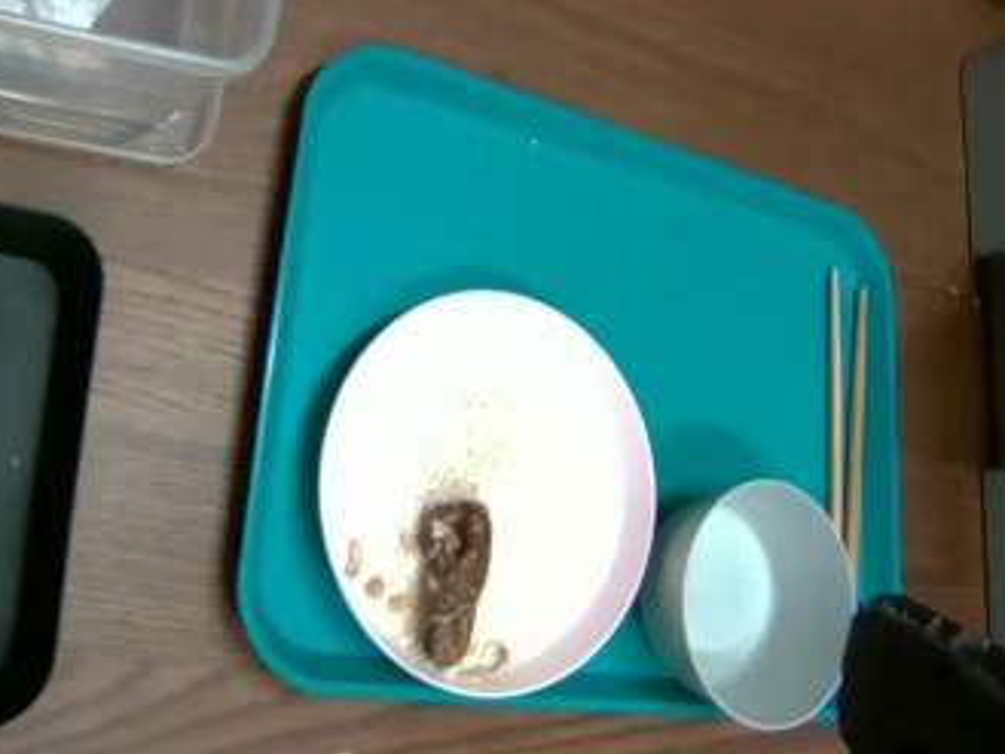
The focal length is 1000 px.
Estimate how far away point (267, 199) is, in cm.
46.6
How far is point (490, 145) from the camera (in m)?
0.529
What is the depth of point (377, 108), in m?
0.502
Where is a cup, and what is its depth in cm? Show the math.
Pixel: (746, 593)
Opposite edges: (724, 712), (775, 479)
Apparent size = sqrt((775 - 724)**2 + (712 - 479)**2) = 239 px
Physical size ~ 12.3 cm
Depth = focal length * physical size / apparent size = 1000 * 12.3 / 239 = 51.5 cm
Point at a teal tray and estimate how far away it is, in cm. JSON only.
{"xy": [475, 187], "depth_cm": 51.9}
